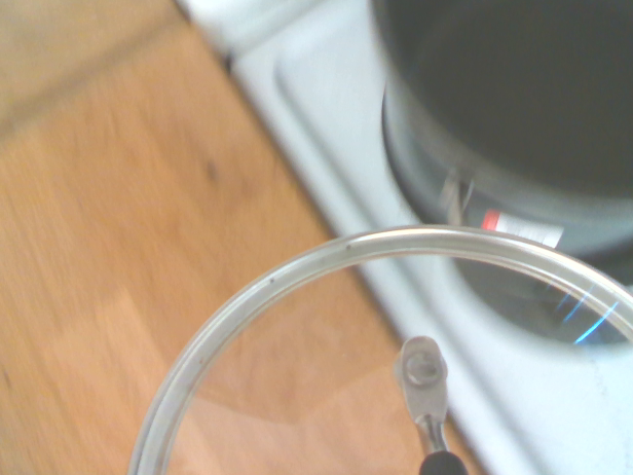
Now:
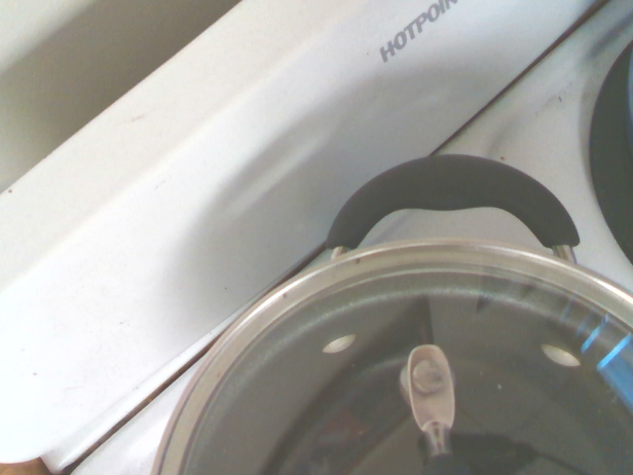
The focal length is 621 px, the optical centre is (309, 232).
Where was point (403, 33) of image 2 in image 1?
out of view
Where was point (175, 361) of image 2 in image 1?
out of view
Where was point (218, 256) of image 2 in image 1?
out of view
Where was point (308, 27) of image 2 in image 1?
out of view
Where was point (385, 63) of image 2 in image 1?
out of view
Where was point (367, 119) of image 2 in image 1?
out of view
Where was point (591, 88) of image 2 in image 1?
out of view
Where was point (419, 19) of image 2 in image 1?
out of view
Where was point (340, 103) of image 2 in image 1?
out of view
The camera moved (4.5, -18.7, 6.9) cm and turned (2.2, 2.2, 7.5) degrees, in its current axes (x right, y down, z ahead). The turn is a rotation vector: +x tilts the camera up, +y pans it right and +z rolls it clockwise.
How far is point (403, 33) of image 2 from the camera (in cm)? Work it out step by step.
Same point in image 1: out of view, so can't triangulate
Estimated depth ≈ 22.7 cm
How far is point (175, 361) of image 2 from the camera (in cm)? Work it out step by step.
Same point in image 1: out of view, so can't triangulate
Estimated depth ≈ 27.4 cm
